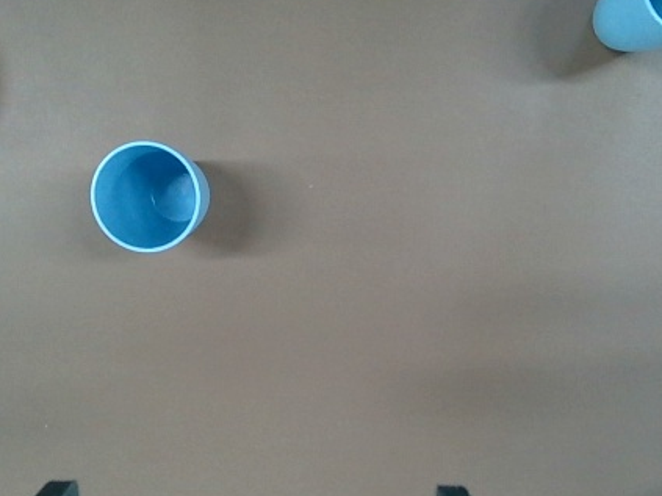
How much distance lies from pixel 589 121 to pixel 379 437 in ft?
1.10

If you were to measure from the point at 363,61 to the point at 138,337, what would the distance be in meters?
0.32

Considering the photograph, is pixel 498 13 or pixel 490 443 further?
pixel 490 443

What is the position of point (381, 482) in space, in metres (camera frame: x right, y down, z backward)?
(0.048, 0.224, -0.567)

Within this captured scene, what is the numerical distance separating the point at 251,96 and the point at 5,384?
0.35 m

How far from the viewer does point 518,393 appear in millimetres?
560

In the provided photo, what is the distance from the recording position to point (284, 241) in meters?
0.54

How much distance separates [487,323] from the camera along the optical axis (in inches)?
21.74

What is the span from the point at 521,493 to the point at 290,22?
1.572ft

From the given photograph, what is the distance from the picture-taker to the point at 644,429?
1.859 ft

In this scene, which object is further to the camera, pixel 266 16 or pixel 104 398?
pixel 104 398

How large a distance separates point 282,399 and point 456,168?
0.26 meters

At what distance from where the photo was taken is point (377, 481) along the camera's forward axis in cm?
56.7

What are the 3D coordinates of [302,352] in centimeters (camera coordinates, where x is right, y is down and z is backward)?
(-2.6, 9.6, -55.2)

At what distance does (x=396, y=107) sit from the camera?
52.9 cm

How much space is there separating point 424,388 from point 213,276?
0.720 feet

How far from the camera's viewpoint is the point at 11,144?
20.68 inches

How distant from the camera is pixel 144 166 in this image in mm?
489

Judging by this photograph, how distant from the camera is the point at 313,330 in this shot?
1.803ft

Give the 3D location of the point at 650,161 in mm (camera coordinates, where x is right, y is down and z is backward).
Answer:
(276, -74, -539)
